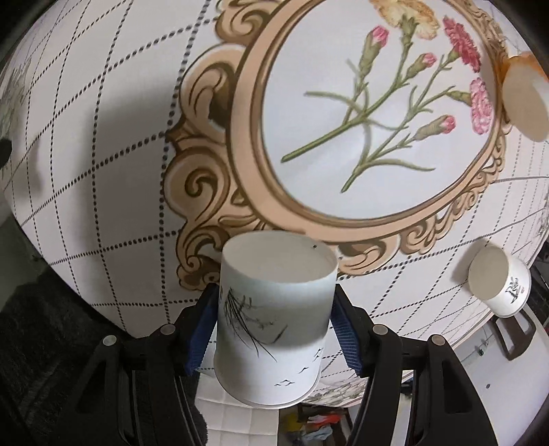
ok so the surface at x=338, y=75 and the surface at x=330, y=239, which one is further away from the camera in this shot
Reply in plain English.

In terms of distance to the camera, between the surface at x=338, y=75 and the surface at x=330, y=239 the larger belongs to the surface at x=330, y=239.

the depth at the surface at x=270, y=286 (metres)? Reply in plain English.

The range from the camera to the surface at x=270, y=286 is 0.075 m.

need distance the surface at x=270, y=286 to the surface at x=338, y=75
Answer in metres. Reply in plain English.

Going straight from the surface at x=270, y=286 to the surface at x=338, y=75 covers 0.096 m.

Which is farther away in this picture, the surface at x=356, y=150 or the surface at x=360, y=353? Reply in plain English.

In terms of distance to the camera, between the surface at x=356, y=150 and the surface at x=360, y=353 the larger belongs to the surface at x=356, y=150.

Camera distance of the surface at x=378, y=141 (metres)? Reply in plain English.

The photo places the surface at x=378, y=141 at a depth of 0.088 m.

